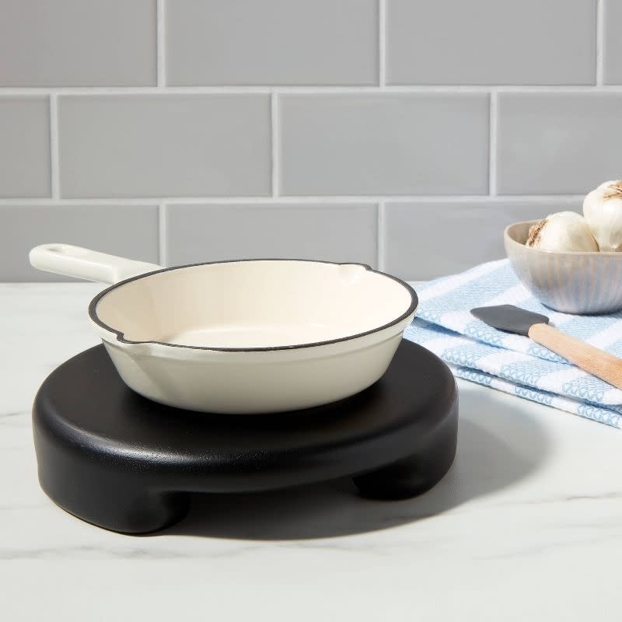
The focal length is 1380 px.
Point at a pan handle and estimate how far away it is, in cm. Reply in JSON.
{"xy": [87, 263], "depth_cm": 78.2}
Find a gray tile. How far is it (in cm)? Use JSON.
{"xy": [165, 145], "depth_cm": 102.5}
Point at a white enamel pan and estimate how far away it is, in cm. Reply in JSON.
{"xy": [242, 328], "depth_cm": 73.5}
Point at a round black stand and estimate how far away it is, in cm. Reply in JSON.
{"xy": [235, 452], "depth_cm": 58.5}
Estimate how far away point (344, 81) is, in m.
1.011
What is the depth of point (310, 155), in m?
1.027
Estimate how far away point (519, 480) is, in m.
0.649
